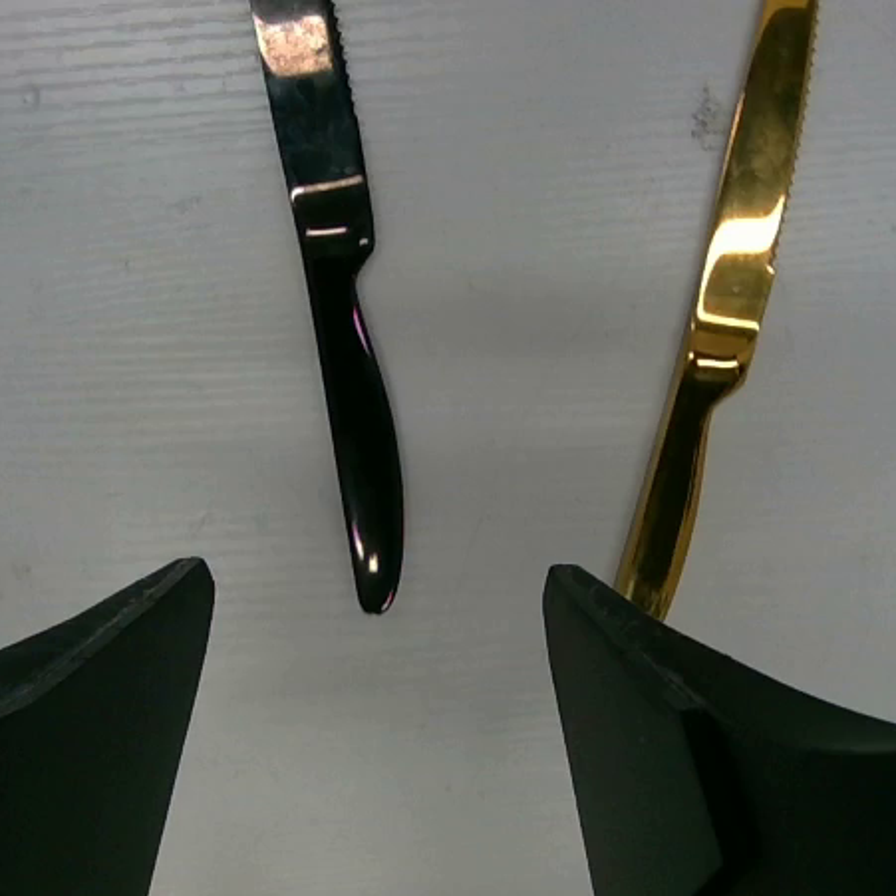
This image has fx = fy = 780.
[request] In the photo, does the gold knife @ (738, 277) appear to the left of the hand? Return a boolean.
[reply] False
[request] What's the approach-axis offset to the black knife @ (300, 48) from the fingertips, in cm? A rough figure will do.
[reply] 11 cm.
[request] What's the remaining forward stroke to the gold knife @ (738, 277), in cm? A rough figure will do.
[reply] 9 cm.
